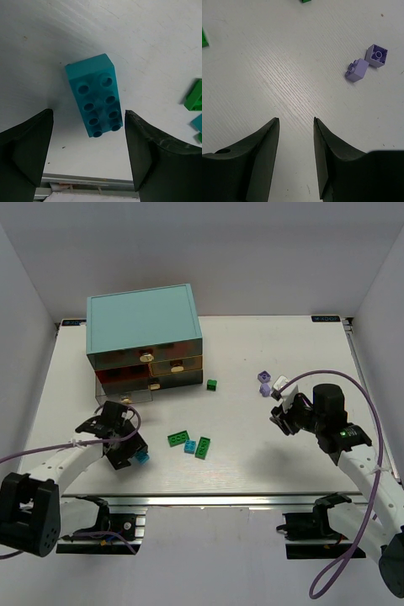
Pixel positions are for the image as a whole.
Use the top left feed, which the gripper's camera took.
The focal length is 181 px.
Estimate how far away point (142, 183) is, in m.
0.092
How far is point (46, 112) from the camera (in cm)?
13.4
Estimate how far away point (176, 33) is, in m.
0.136
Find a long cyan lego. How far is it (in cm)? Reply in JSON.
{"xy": [95, 96], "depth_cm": 12.5}
